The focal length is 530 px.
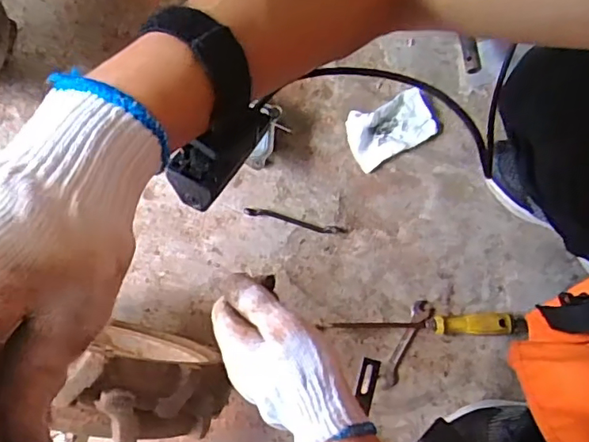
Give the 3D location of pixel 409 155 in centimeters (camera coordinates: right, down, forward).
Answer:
(18.7, -10.6, 86.7)

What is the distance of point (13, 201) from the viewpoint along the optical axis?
0.653 ft

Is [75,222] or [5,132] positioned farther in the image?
[5,132]

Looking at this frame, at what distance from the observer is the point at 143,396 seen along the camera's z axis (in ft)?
1.66

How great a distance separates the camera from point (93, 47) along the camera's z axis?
99.0 cm

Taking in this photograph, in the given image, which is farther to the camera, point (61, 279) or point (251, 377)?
point (251, 377)

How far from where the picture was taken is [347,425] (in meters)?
0.38

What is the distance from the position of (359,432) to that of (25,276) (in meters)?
0.27

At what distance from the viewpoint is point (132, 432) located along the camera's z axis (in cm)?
49.9

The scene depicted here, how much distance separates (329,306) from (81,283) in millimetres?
640

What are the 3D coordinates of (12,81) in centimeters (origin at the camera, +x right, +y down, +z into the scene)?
(-50.5, -24.9, 95.5)

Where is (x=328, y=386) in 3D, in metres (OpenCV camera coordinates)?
(0.025, 0.122, 0.393)

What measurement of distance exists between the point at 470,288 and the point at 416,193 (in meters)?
0.17

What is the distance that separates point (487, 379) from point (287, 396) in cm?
50.4

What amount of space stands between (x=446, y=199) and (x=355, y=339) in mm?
266

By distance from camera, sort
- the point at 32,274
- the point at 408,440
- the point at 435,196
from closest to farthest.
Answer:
the point at 32,274, the point at 408,440, the point at 435,196

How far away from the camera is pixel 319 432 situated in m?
0.38

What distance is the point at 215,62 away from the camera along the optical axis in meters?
0.25

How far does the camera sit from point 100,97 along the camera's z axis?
23.2cm

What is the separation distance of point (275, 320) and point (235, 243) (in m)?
0.44

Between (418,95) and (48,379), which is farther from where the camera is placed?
(418,95)

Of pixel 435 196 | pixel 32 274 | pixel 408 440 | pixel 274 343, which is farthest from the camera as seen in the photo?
pixel 435 196

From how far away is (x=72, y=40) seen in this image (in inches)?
38.27
